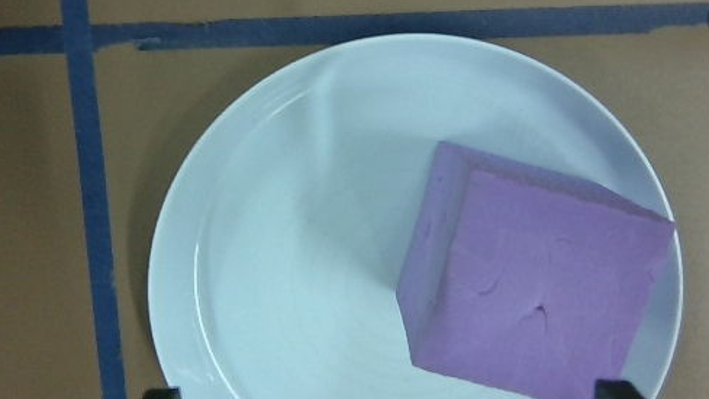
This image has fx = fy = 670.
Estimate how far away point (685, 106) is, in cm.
24.2
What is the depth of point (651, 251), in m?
0.19
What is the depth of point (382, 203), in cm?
24.8
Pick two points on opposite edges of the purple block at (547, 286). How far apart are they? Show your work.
True size: about 7.8 cm
Edges: (409, 248), (644, 314)
Apparent size = sqrt((644 - 409)^2 + (314 - 248)^2) = 244 px
